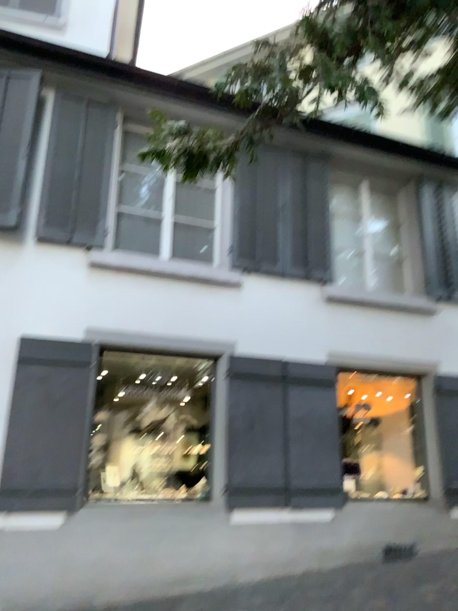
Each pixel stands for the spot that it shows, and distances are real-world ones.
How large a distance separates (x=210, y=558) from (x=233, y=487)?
0.63 metres

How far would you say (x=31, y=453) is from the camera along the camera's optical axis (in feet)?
13.9

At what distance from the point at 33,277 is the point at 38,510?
2.00 m

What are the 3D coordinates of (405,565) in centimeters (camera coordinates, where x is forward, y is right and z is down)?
(427, 149, 224)

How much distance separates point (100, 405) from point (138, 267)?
1.35 m

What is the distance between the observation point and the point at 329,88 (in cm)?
72

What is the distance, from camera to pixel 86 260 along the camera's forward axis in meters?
4.85

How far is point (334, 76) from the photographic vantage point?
0.73 metres

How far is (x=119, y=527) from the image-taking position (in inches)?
172

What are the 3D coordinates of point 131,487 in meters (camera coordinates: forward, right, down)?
(4.48, -0.85, 1.65)

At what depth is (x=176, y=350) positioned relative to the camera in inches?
196

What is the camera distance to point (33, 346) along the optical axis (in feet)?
14.6

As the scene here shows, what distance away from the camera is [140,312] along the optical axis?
4.89 m

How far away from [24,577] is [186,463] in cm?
156

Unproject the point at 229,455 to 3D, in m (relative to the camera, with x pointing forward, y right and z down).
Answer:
(4.77, 0.01, 1.47)

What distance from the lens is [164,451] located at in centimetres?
468
